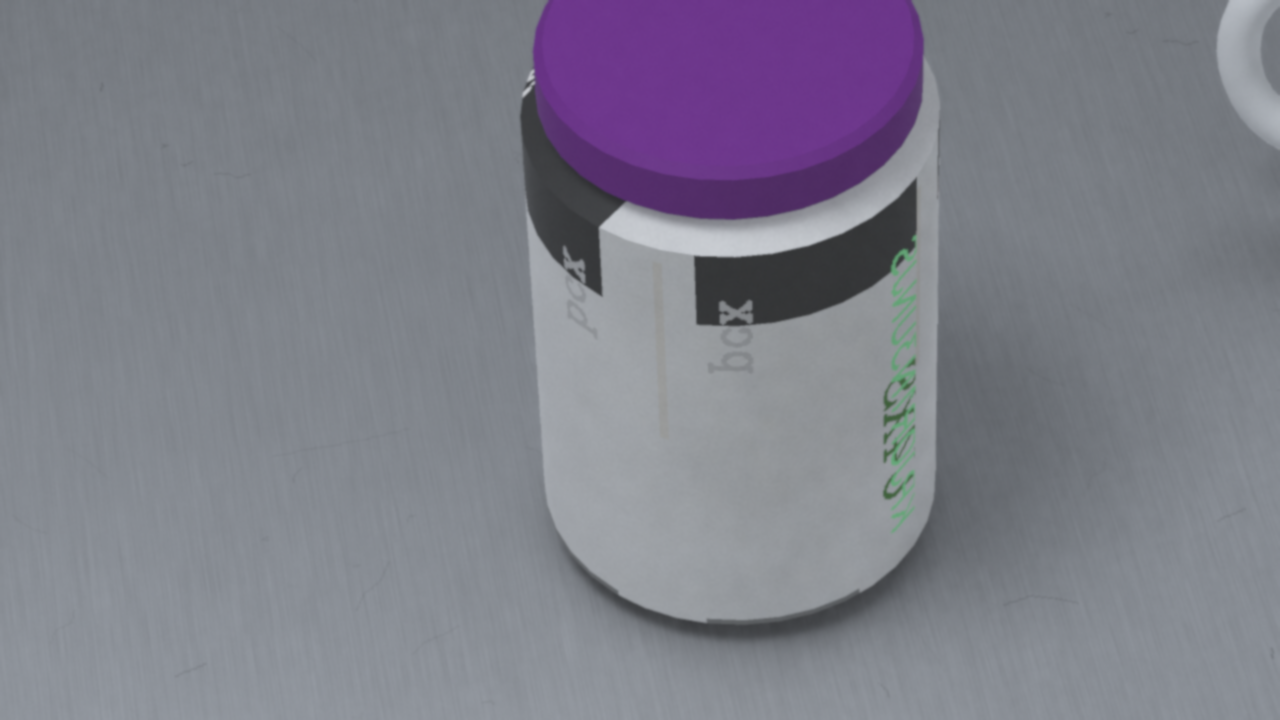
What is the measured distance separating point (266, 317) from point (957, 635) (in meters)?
0.187

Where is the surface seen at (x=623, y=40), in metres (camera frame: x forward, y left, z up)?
(1.044, 0.003, 0.065)

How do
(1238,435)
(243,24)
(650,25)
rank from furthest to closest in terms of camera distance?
1. (243,24)
2. (1238,435)
3. (650,25)

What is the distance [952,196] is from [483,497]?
14.4 centimetres

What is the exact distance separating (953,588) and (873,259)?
0.107m

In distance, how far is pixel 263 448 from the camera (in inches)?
45.59

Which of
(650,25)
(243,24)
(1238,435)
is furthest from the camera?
(243,24)

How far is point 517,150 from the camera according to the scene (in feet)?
4.016

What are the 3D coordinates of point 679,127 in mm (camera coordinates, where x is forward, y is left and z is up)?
(1026, -8, 47)

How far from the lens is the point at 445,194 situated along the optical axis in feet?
3.984

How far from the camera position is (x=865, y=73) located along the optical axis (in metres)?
1.035

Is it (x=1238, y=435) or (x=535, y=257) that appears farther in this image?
(x=1238, y=435)

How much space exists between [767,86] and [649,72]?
0.024 meters

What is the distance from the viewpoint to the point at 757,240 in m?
1.028

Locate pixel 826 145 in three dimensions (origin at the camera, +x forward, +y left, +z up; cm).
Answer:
(102.1, -3.7, 4.3)

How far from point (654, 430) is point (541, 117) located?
2.86 inches

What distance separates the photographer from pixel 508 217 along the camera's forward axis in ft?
3.963

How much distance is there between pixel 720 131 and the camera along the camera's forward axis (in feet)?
3.361

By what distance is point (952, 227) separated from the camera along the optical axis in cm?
120.1

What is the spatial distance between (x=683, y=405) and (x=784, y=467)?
2.8 cm

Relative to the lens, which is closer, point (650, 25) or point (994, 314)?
point (650, 25)

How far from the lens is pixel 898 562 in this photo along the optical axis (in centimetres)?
111.9

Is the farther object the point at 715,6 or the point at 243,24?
the point at 243,24
